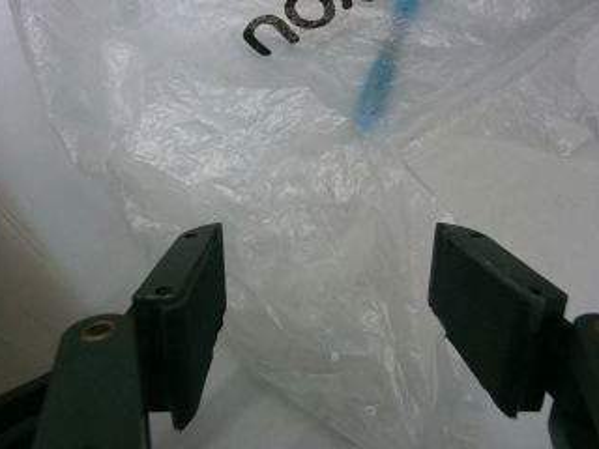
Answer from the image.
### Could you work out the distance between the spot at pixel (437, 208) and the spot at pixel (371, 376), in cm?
7.6

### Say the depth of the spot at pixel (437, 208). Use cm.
17.2

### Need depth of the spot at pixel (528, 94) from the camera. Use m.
0.208

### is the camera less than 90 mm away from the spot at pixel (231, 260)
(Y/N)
N

